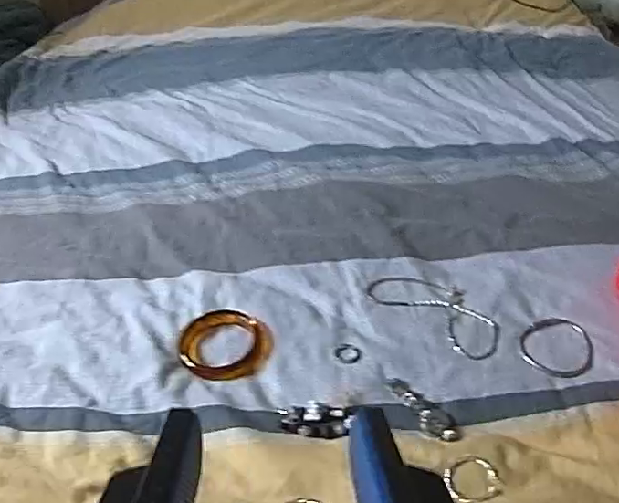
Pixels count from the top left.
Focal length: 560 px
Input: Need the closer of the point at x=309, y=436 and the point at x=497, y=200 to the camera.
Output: point at x=309, y=436
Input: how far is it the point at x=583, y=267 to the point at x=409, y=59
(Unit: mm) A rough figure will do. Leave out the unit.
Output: 712
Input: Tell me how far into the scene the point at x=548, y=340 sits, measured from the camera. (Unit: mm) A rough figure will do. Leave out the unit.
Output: 485
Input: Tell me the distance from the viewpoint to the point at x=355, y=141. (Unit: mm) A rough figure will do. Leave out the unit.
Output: 805
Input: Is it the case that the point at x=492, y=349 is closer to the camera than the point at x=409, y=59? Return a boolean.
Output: true
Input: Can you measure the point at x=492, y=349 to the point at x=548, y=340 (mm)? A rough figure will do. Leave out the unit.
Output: 58
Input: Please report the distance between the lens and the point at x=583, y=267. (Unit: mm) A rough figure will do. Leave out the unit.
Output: 553
